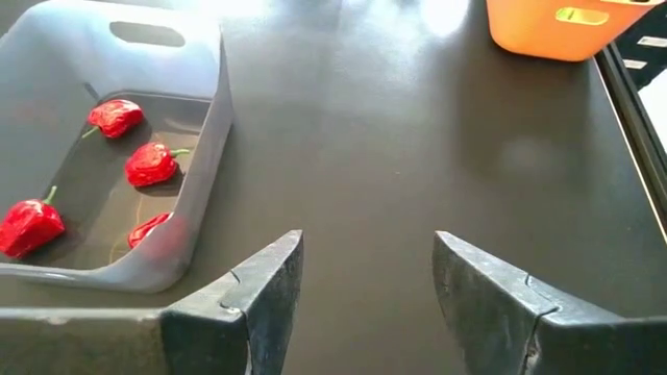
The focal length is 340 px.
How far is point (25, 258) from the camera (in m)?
0.230
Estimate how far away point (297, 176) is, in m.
0.283
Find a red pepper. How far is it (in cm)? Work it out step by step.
Pixel: (31, 227)
Endpoints: (20, 202), (40, 245)
Size in pixels = √((40 - 20)² + (245 - 202)²) = 47 px
Physical size ≈ 3.1 cm
Distance from the camera = focal length · physical size / size in pixels = 340 · 3.1 / 47 = 22.4 cm
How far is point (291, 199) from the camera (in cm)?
27.2
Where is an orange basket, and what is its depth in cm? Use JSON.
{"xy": [552, 29], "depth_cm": 33.7}
